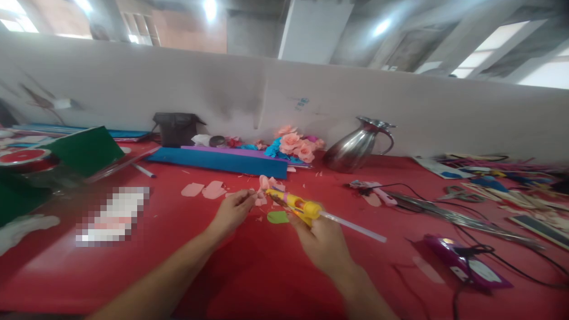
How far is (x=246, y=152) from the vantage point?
553 millimetres

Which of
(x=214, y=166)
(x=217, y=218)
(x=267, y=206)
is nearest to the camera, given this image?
(x=217, y=218)

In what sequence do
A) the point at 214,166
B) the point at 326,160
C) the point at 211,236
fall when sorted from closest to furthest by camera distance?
the point at 211,236, the point at 214,166, the point at 326,160

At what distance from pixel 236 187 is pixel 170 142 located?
37.8cm

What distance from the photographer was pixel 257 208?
1.196ft

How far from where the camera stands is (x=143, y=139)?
1.629 feet

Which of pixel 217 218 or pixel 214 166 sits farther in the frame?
pixel 214 166

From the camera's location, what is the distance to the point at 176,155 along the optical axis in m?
0.44

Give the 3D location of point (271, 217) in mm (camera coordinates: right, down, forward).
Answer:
(-35, 187, 354)

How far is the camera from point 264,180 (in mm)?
315

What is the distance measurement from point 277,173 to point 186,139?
402 millimetres

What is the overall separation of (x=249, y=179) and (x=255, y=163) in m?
0.08

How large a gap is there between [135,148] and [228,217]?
56.3cm

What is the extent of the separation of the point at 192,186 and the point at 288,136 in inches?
15.39

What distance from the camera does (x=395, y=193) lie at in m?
0.58

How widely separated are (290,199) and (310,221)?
0.05 metres

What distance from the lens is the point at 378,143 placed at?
31.41 inches

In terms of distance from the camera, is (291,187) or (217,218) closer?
(217,218)

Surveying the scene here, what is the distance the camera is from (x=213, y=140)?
1.857 ft

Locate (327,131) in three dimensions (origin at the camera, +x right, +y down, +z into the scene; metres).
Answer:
(0.174, -0.159, 0.667)

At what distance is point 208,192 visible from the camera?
36.6 centimetres

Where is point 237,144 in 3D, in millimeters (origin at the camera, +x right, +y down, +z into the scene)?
(-207, -93, 595)

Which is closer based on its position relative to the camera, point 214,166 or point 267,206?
point 267,206
